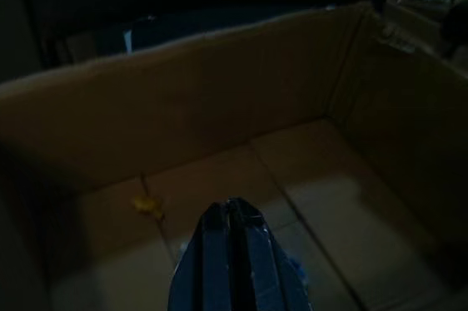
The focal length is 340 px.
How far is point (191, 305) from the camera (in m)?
0.070
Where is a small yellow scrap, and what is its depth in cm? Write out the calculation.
Position in the image: (146, 205)
Edge pixels: (131, 198), (162, 211)
Apparent size = sqrt((162 - 131)^2 + (211 - 198)^2) = 34 px
Real size: about 3.8 cm
Depth = focal length * real size / apparent size = 340 * 3.8 / 34 = 38.0 cm
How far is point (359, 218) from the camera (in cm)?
40.0
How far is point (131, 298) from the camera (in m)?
0.345
